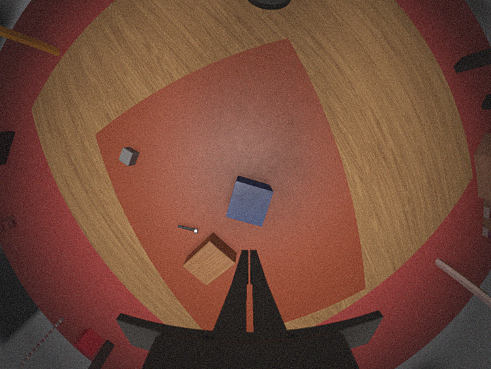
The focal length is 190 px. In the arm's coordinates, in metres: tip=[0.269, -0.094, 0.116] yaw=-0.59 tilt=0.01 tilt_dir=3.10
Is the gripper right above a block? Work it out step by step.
Block: pixel (249, 201)
Where the gripper would land: (249, 210)
Error right in the picture ≈ 0.001 m
Error up in the picture ≈ 0.014 m
Picture right, in the arm's axes = (cos(yaw), sin(yaw)) = (cos(-0.59), sin(-0.59)) = (0.831, -0.556)
Picture up, in the arm's axes = (-sin(yaw), cos(yaw)) = (0.556, 0.831)
Move = error right × picture right + error up × picture up = 0.001 × (0.831, -0.556) + 0.014 × (0.556, 0.831) = (0.009, 0.011) m
Target = tip + move = (0.269, -0.094) + (0.009, 0.011) = (0.278, -0.083) m
Length of the move = √(0.009² + 0.011²) = 0.014 m
Lined up (within 0.02 m)? 0.014 < 0.02, so yes
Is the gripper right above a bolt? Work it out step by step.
Bolt: pixel (189, 228)
Where the gripper would land: (249, 210)
Error right in the picture ≈ -0.106 m
Error up in the picture ≈ -0.049 m
Picture right, in the arm's axes = (cos(yaw), sin(yaw)) = (cos(-0.59), sin(-0.59)) = (0.831, -0.556)
Picture up, in the arm's axes = (-sin(yaw), cos(yaw)) = (0.556, 0.831)
Move = error right × picture right + error up × picture up = -0.106 × (0.831, -0.556) + (-0.049) × (0.556, 0.831) = (-0.115, 0.018) m
Target = tip + move = (0.269, -0.094) + (-0.115, 0.018) = (0.154, -0.076) m
Length of the move = √((-0.115)² + 0.018²) = 0.116 m
Lined up (within 0.02 m)? 0.116 ≥ 0.02, so no
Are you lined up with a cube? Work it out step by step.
Cube: pixel (129, 156)
Where the gripper would land: (249, 210)
Error right in the picture ≈ -0.202 m
Error up in the picture ≈ 0.083 m
Picture right, in the arm's axes = (cos(yaw), sin(yaw)) = (cos(-0.59), sin(-0.59)) = (0.831, -0.556)
Picture up, in the arm's axes = (-sin(yaw), cos(yaw)) = (0.556, 0.831)
Move = error right × picture right + error up × picture up = -0.202 × (0.831, -0.556) + 0.083 × (0.556, 0.831) = (-0.122, 0.181) m
Target = tip + move = (0.269, -0.094) + (-0.122, 0.181) = (0.147, 0.087) m
Length of the move = √((-0.122)² + 0.181²) = 0.218 m
Lined up (within 0.02 m)? 0.218 ≥ 0.02, so no
